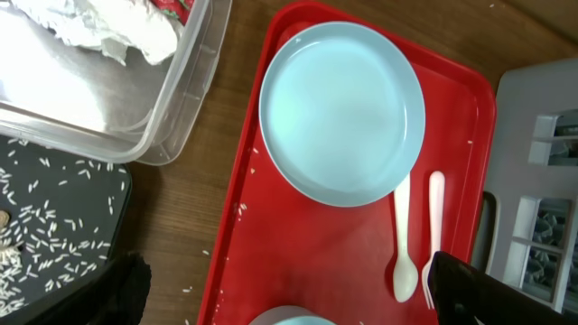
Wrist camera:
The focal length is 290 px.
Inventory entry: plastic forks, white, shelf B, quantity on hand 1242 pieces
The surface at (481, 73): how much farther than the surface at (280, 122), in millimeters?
87 millimetres
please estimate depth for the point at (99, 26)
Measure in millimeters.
214 millimetres
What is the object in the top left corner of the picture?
It is a clear plastic bin with some crumpled white and red material in it.
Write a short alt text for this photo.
A robot's view from above of a table with a red tray of tableware, a clear plastic bin and a dark board scattered with white bits.
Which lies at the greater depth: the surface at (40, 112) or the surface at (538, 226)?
The surface at (538, 226)
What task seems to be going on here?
Clearing up a table after a meal
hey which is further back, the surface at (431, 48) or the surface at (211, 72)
The surface at (431, 48)
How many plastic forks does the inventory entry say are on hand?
1242 pieces
